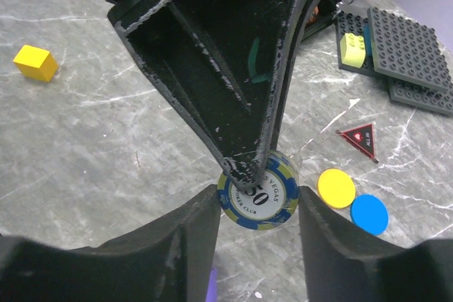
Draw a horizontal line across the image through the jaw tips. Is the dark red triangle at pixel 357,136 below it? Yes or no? No.
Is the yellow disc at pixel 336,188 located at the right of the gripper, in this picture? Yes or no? yes
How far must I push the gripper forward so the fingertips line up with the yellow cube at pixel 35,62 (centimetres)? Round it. Something like 18 cm.
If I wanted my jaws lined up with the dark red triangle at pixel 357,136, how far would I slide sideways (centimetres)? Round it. Approximately 13 cm right.
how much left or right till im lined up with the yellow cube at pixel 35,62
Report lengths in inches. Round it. It comes to 10 in left.
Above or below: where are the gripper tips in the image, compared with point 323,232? In the image, the gripper tips are above point 323,232.
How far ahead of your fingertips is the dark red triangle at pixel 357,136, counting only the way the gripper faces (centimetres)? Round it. The dark red triangle at pixel 357,136 is 20 cm ahead.
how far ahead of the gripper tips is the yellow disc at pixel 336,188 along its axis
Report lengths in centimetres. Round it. Approximately 11 cm.
